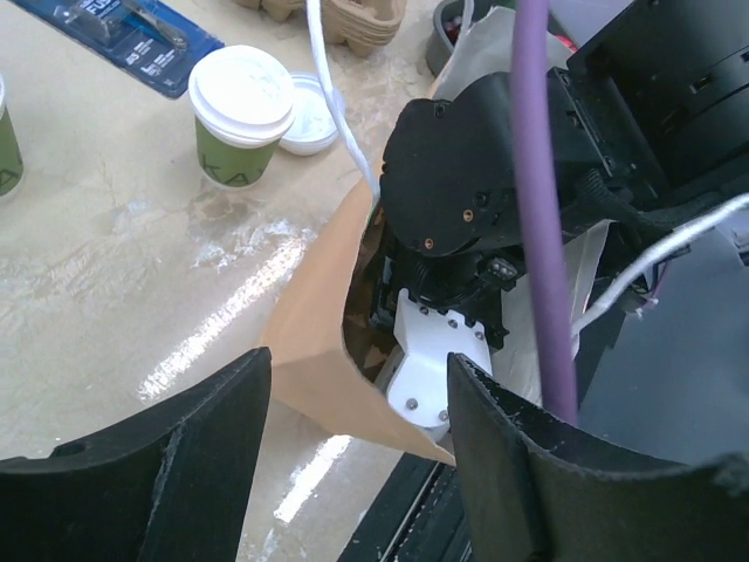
Q: Using depth, how far is the blue packet seen at [142, 35] from the lid seen at [240, 87]? Tell me briefly.
A: Approximately 20.5 centimetres.
Q: Looking at the picture, what's the actual width of the lid seen at [240, 87]? Answer in a sentence.
A: It measures about 8.2 centimetres.
Q: I need to know which is nearer the camera, the blue packet or the lid seen at [240, 87]. Answer in a sentence.
A: The lid is in front.
